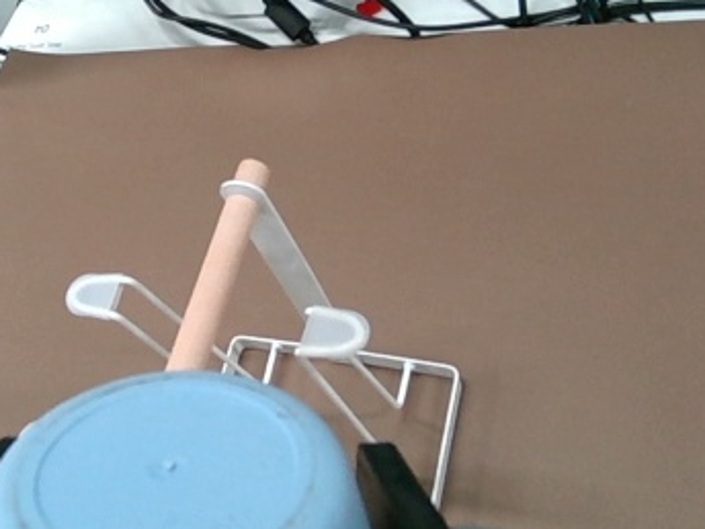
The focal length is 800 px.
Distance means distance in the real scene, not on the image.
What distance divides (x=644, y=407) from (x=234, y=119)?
1.064ft

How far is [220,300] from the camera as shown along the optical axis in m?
0.291

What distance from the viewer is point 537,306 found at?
446 millimetres

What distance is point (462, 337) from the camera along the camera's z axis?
447 mm

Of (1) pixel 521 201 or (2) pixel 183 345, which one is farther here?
(1) pixel 521 201

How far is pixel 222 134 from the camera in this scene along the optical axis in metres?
0.563

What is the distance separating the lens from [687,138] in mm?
479

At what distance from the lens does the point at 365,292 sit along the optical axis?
47.3 cm

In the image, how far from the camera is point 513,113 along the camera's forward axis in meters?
0.514

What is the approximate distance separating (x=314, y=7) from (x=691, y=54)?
27.4 centimetres

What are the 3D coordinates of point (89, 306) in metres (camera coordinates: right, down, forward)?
(-0.109, 0.018, 0.320)

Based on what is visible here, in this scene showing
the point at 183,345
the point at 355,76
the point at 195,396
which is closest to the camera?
the point at 195,396

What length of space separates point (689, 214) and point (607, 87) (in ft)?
0.335

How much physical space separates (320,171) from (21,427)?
0.249 m

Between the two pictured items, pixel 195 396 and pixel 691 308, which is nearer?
pixel 195 396

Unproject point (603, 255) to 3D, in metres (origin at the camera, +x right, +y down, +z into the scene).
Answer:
(0.135, -0.006, 0.453)

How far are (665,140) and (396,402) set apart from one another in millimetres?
221

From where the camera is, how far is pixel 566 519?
1.279ft

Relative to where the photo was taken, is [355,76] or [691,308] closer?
[691,308]

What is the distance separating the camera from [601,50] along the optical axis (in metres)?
0.525

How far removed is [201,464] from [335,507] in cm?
2.2

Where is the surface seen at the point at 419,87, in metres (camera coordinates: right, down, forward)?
(0.044, -0.121, 0.545)

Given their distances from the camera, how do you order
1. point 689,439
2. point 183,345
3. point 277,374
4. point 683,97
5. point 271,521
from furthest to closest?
point 683,97
point 277,374
point 689,439
point 183,345
point 271,521
